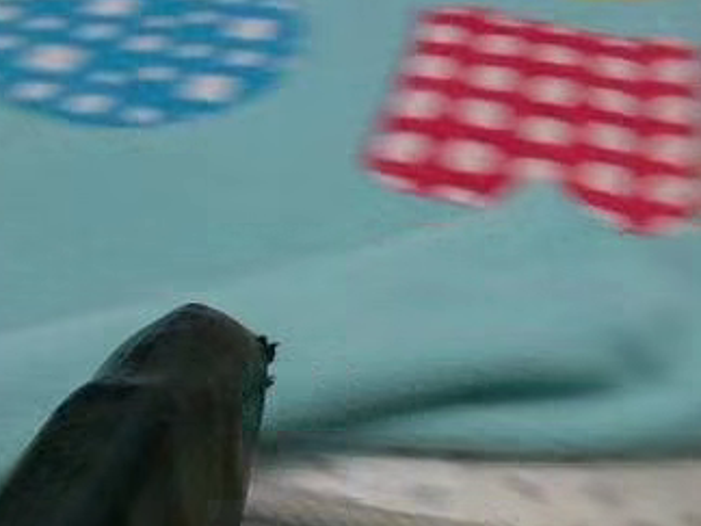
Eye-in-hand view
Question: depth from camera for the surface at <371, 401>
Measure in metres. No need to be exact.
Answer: I'd say 0.24 m.

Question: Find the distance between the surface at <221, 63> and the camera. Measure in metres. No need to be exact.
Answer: It's roughly 0.38 m from the lens.

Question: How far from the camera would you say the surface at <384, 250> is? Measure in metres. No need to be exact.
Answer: Maybe 0.29 m.

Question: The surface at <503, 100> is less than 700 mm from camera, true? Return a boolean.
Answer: true

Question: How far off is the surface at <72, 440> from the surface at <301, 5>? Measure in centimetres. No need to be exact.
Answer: Around 37 cm, point to point.

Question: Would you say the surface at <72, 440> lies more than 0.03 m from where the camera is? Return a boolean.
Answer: true

